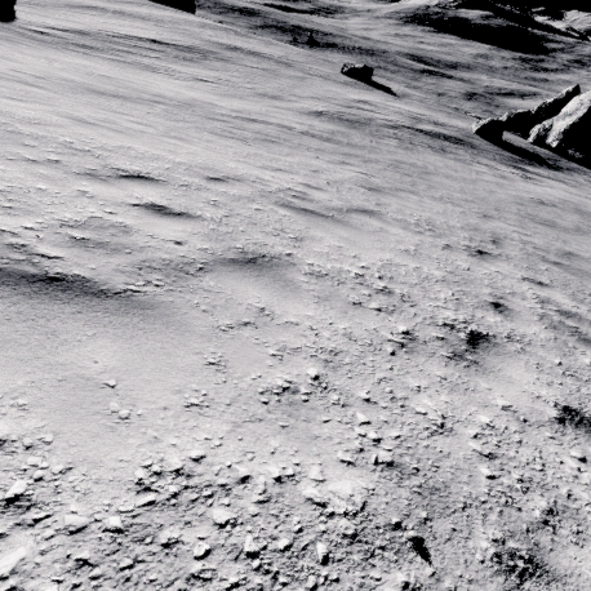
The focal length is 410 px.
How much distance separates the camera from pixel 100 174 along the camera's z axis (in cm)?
458

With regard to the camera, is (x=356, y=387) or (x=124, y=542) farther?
(x=356, y=387)

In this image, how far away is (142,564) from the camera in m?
1.19

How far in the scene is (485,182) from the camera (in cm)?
1626

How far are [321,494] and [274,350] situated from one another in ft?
3.58

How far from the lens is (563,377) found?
3895 mm

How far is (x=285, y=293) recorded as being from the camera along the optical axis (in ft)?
11.3

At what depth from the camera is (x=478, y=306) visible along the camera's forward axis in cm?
486

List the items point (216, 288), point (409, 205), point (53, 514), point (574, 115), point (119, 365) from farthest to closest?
point (574, 115)
point (409, 205)
point (216, 288)
point (119, 365)
point (53, 514)

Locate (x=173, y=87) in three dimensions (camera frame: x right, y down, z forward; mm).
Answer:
(-5188, -8668, 18033)

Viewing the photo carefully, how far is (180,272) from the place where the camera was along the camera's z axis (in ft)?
10.3

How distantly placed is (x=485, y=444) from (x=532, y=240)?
29.4 feet

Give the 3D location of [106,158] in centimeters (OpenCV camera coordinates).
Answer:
(-240, -171, 527)

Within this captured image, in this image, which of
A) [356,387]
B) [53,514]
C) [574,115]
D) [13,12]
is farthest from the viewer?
[574,115]

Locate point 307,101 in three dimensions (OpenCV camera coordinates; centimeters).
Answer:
(60, -1064, 2418)

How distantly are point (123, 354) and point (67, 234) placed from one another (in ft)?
4.93

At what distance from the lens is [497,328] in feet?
14.6

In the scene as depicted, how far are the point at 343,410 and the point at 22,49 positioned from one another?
20662mm

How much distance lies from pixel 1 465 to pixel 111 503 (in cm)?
39

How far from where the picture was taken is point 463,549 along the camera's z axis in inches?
68.4

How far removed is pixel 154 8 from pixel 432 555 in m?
81.1

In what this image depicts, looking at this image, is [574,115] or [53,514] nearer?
[53,514]

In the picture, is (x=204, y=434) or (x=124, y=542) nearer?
(x=124, y=542)
